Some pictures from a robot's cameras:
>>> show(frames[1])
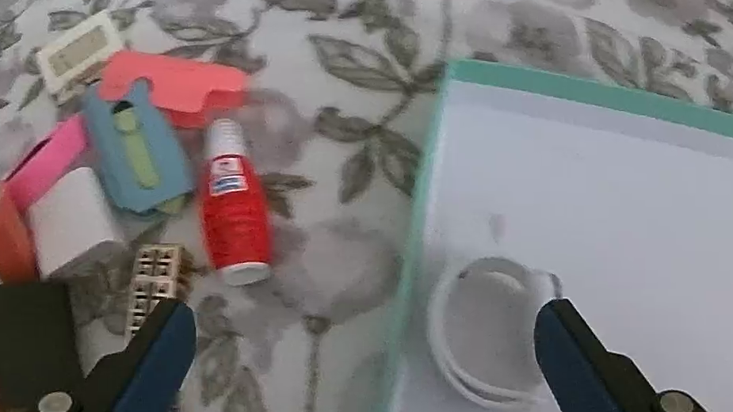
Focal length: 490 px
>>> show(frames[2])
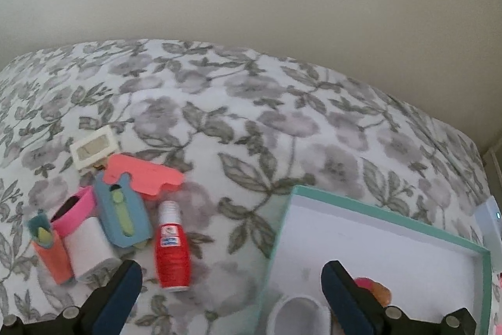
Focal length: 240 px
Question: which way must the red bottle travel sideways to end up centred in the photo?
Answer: Right.

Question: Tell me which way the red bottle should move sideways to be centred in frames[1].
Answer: Right.

